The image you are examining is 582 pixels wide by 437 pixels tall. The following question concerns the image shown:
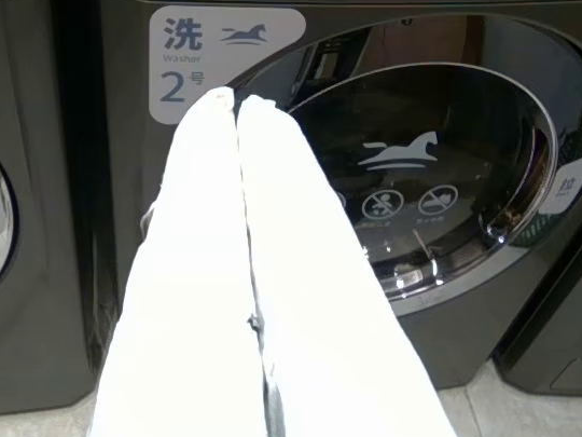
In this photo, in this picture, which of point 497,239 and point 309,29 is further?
point 497,239

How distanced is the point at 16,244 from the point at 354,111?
1.497 feet

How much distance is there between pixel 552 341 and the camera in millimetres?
1295

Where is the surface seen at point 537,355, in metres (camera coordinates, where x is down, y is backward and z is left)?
(0.232, -1.331, -0.416)

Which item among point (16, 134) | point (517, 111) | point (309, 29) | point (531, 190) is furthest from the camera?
point (531, 190)

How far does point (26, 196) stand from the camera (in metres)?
0.819

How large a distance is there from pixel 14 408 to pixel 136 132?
69.0 centimetres

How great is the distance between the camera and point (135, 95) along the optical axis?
720mm

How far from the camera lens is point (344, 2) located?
2.173 feet

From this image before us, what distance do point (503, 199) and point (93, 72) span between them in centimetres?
55.7

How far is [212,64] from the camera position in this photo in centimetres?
69.6

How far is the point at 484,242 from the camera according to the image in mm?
1038

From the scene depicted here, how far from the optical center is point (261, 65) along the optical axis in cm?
70.6

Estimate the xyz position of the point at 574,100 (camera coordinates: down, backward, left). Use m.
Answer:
(-0.135, -0.846, -0.312)

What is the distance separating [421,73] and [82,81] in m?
0.375

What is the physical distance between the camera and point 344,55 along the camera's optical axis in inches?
28.38

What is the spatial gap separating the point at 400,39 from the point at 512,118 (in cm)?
20.9

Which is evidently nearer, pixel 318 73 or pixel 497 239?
pixel 318 73

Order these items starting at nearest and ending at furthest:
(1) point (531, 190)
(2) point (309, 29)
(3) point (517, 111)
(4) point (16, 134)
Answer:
(2) point (309, 29)
(4) point (16, 134)
(3) point (517, 111)
(1) point (531, 190)

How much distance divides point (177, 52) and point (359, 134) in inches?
9.83

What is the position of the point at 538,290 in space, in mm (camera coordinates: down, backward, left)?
(115, -1264, -400)

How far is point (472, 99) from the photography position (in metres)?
0.824
